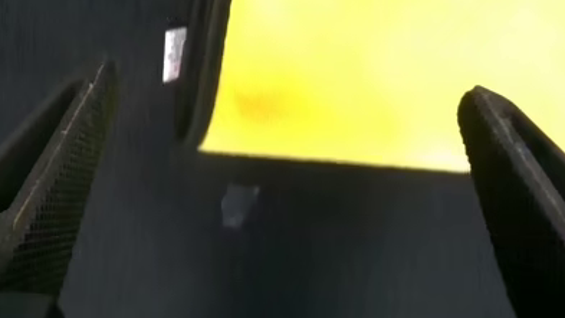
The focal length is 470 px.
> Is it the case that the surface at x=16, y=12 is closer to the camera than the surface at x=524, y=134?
No
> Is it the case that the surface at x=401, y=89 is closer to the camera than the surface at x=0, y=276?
No
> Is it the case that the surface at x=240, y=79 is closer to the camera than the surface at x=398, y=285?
Yes
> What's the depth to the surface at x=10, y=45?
20.3 cm
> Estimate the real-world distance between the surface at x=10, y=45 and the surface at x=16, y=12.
1.6 cm
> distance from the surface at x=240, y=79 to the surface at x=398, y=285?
17.6 cm
